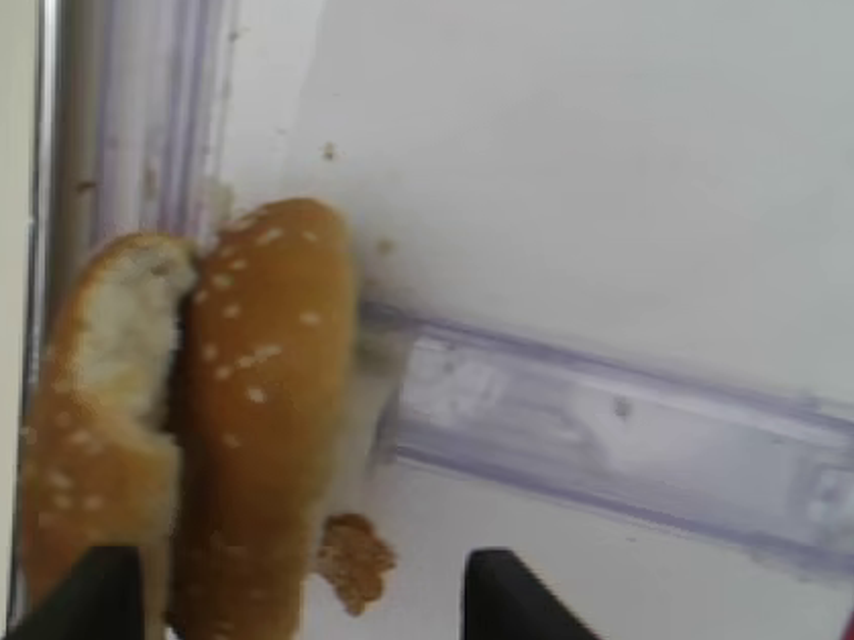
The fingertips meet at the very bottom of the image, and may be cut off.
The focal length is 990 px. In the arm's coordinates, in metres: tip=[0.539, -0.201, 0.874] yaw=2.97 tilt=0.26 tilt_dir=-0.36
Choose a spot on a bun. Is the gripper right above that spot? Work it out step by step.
Bun: at (265, 361)
Going straight down, the gripper lands at: (403, 399)
Gap right in the picture ≈ -0.013 m
Gap up in the picture ≈ 0.023 m
Picture right, in the arm's axes = (cos(yaw), sin(yaw)) = (cos(2.97), sin(2.97)) = (-0.985, 0.171)
Picture up, in the arm's axes = (-sin(yaw), cos(yaw)) = (-0.171, -0.985)
Move = gap right * picture right + gap up * picture up = -0.013 * (-0.985, 0.171) + 0.023 * (-0.171, -0.985) = (0.009, -0.025) m
Target = tip + move = (0.539, -0.201) + (0.009, -0.025) = (0.548, -0.226) m
Length of the move = sqrt(0.009^2 + (-0.025)^2) = 0.027 m
Lined up (within 0.02 m)? 0.027 >= 0.02, so no
